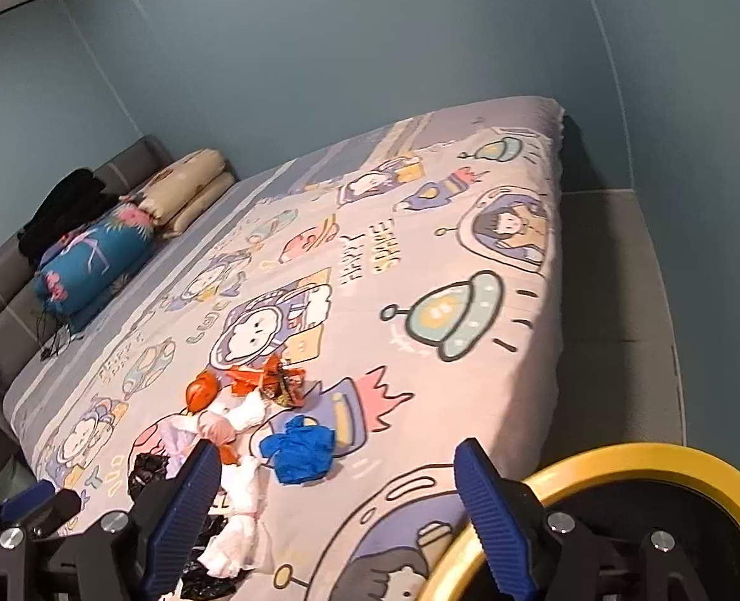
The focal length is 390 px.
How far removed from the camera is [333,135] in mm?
1814

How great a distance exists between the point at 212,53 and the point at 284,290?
5.670 ft

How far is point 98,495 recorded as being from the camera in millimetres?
483

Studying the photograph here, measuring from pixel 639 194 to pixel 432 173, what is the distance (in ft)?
3.28

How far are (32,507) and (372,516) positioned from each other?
30.4 cm

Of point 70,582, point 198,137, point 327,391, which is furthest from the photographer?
point 198,137

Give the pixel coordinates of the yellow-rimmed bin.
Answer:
[716,531]

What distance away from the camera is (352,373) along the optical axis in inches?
19.39

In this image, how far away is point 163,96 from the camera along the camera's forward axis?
1.95 m

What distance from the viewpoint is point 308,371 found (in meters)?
0.53

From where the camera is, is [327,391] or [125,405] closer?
[327,391]

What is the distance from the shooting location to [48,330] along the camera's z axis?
5.114ft

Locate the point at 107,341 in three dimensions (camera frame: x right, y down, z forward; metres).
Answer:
(-0.875, 0.119, 1.080)

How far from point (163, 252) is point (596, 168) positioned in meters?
1.99

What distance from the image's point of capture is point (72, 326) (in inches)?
54.51

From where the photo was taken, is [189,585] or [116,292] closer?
[189,585]

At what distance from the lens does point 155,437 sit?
22.11 inches

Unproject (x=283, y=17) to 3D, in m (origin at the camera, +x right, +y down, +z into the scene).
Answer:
(-0.360, -1.332, 1.418)
